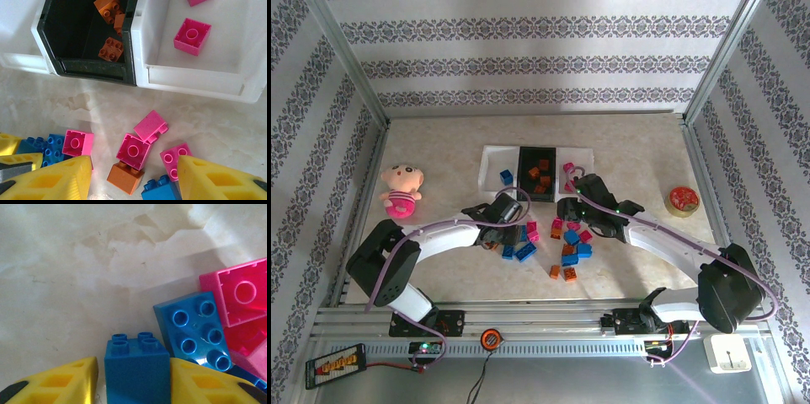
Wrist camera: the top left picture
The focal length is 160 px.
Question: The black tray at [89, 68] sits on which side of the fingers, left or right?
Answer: left

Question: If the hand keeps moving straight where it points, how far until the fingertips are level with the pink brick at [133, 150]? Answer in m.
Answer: 0.076m

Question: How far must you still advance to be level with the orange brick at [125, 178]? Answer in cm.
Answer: 5.3cm

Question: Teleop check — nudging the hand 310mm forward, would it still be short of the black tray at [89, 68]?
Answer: nope

